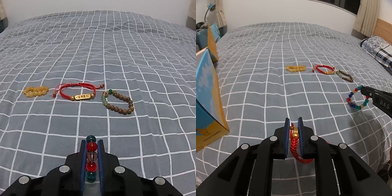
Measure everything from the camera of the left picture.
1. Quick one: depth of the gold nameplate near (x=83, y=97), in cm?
24.5 cm.
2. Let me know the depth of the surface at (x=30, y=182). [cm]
Close to 5.7 cm.
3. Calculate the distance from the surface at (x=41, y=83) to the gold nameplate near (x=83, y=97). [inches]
~4.5 in
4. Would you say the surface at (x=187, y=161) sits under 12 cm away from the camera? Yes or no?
No
